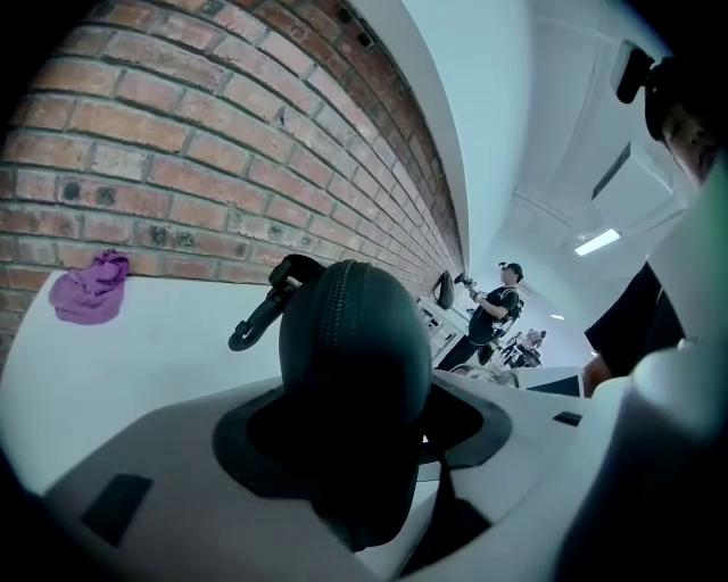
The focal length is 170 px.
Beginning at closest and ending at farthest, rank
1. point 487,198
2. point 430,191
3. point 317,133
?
point 317,133 < point 430,191 < point 487,198

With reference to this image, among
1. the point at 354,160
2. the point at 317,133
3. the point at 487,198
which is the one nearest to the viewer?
the point at 317,133

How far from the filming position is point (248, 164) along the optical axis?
9.80 inches

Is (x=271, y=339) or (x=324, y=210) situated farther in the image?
(x=324, y=210)

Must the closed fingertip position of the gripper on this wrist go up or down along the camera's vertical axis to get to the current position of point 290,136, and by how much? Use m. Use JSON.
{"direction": "up", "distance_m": 0.366}

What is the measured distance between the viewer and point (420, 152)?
52.0cm

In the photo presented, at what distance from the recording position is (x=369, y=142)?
0.383 metres

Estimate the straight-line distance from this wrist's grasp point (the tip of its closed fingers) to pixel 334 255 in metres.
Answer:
0.500

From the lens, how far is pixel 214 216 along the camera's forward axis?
0.261 m

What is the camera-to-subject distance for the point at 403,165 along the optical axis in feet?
1.687

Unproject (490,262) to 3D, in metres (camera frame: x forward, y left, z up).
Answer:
(3.425, -3.023, 0.663)

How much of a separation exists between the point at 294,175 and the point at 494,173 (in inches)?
47.53

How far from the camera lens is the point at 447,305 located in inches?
72.84

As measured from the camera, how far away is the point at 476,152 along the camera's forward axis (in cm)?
50.3

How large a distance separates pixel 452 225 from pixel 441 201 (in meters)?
0.414

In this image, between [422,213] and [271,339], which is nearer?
[271,339]

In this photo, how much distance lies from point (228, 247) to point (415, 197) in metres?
0.712

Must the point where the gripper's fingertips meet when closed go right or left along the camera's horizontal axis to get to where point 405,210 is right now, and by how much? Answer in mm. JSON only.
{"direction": "right", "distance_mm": 181}

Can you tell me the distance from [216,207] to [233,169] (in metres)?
0.079

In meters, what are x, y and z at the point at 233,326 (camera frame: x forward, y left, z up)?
(0.279, 0.243, -0.070)

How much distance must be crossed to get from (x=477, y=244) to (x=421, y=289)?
0.896 meters

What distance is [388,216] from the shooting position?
63.5 cm

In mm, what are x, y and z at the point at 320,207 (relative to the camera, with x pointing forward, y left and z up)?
(422, 109, 220)

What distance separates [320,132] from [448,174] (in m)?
0.599

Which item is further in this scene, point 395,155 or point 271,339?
point 395,155

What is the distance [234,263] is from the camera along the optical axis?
1.140ft

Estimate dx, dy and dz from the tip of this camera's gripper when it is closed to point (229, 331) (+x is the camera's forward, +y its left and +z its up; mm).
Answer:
(154, 250, -22)
